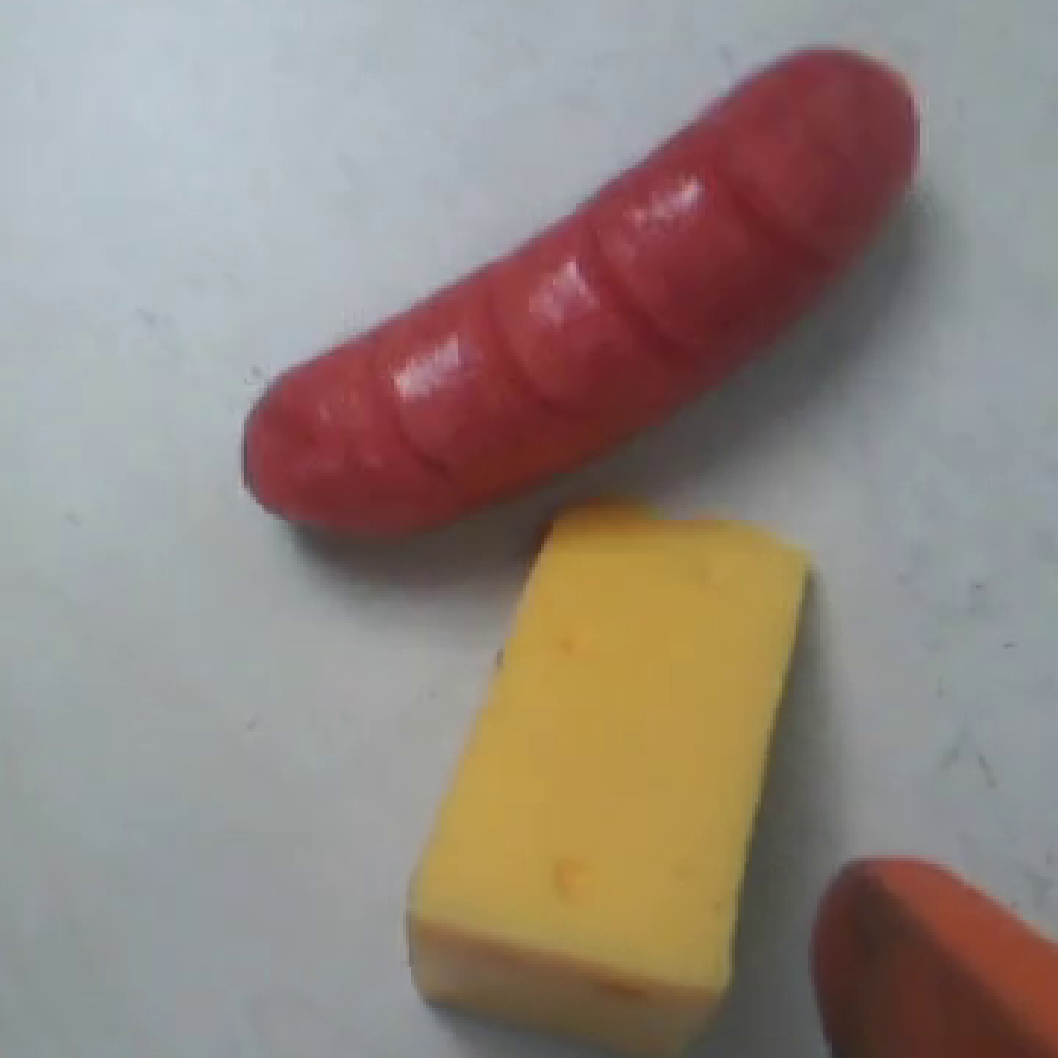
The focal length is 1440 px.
Query: Before I do anything, I need to know how wide the cheese at (577, 880) is. No need to be exact.
Result: ~31 mm
Query: To pick up the red ribbed sausage at (583, 336), how wide is it across? No need to be exact.
Result: ~27 mm
Query: How long is the cheese at (577, 880) please? No need to be exact.
Result: ~65 mm
Query: Need to know how long the red ribbed sausage at (583, 336) is before moving on. No need to be exact.
Result: ~95 mm
Query: what depth is the red ribbed sausage at (583, 336) at
No need to be exact.
Result: ~176 mm
